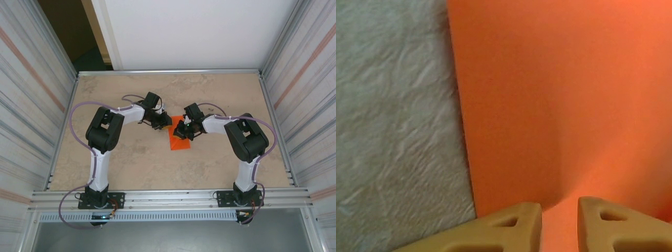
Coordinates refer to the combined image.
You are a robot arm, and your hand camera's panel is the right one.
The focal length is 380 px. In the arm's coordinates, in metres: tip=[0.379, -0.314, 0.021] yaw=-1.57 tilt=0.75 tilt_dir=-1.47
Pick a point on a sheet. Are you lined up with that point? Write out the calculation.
Sheet: at (585, 67)
Spot straight below the gripper: (549, 210)
Error right in the image ≈ 0.010 m
Error up in the image ≈ 0.036 m
Image right, in the arm's axes = (cos(yaw), sin(yaw)) = (cos(-1.57), sin(-1.57)) = (0.001, -1.000)
Image up, in the arm's axes = (-sin(yaw), cos(yaw)) = (1.000, 0.001)
Move = error right · image right + error up · image up = 0.010 · (0.001, -1.000) + 0.036 · (1.000, 0.001) = (0.036, -0.010) m
Goal = tip + move = (0.379, -0.314) + (0.036, -0.010) = (0.415, -0.324) m
Distance to move = √(0.036² + (-0.010)²) = 0.037 m
Lined up (within 0.02 m)? 0.037 ≥ 0.02, so no
